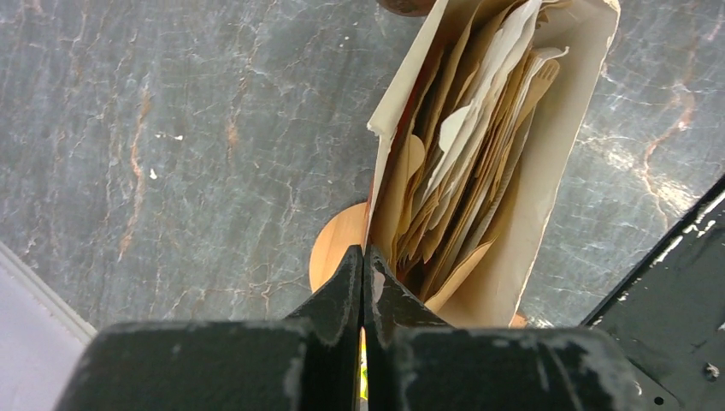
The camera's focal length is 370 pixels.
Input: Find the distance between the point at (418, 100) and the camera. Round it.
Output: The depth is 14 centimeters.
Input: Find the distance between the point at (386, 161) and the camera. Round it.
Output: The depth is 14 centimeters.
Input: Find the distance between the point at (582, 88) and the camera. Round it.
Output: The depth is 13 centimeters.
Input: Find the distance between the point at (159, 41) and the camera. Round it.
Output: The depth is 35 centimeters.
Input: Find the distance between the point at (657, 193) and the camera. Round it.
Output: The depth is 27 centimeters.
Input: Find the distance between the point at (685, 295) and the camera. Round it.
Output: The depth is 27 centimeters.
